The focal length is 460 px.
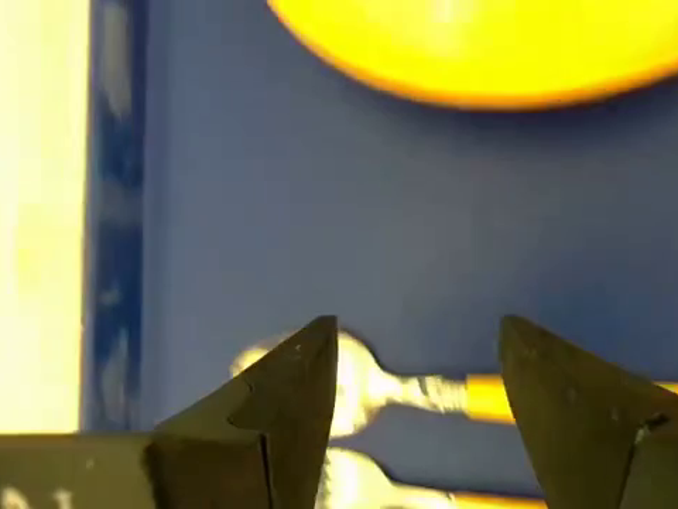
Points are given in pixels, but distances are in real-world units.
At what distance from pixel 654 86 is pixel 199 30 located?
0.21 m

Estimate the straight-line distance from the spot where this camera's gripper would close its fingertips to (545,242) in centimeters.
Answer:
8.5

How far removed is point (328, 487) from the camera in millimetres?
199

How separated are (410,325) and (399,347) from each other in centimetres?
1.0

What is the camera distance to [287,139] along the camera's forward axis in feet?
0.70

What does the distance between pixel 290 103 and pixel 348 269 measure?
82mm

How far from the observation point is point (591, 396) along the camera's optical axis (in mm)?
66

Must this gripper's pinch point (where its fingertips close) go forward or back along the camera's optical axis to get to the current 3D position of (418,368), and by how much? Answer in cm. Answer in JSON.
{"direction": "forward", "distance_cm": 7.7}

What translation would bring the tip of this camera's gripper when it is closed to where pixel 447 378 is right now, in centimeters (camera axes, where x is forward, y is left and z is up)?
(7.2, -2.3, -3.0)

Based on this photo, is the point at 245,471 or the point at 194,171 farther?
the point at 194,171

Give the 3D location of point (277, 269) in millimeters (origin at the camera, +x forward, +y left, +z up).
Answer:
(214, 28, -7)

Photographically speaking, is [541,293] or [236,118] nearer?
[541,293]

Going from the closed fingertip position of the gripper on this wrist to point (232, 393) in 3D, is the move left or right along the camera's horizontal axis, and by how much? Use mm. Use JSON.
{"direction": "left", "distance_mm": 36}

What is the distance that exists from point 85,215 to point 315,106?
148 mm

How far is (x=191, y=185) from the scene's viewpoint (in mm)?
236

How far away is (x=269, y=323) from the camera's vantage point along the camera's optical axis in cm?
21.5

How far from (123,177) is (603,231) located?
0.23m

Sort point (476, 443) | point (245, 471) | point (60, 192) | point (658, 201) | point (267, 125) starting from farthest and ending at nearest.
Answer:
point (60, 192) > point (267, 125) > point (476, 443) > point (658, 201) > point (245, 471)

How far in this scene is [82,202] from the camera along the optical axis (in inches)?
10.57

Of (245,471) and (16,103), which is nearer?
(245,471)

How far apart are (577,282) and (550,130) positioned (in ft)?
0.19

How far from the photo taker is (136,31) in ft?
0.83

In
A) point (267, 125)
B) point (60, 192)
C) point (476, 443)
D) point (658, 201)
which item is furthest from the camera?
point (60, 192)

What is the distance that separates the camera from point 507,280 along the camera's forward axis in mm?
171

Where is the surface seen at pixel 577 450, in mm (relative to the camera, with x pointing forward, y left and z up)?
(71, -39, -32)

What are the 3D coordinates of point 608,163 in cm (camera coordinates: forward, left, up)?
(15.8, -9.8, 3.3)

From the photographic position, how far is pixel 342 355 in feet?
0.65
